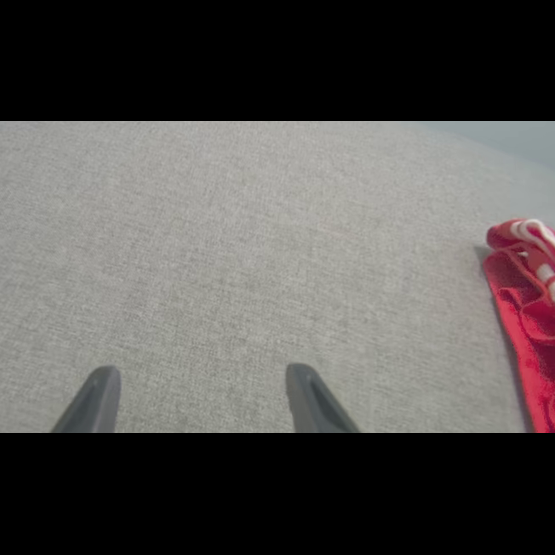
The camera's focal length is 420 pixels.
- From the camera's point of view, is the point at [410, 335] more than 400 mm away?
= No
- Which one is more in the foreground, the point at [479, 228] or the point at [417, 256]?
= point at [417, 256]
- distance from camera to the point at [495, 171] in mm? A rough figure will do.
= 361
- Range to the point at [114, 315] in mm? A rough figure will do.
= 152
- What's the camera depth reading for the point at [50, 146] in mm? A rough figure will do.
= 215
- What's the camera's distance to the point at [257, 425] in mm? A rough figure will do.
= 142
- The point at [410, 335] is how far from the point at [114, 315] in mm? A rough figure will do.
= 125
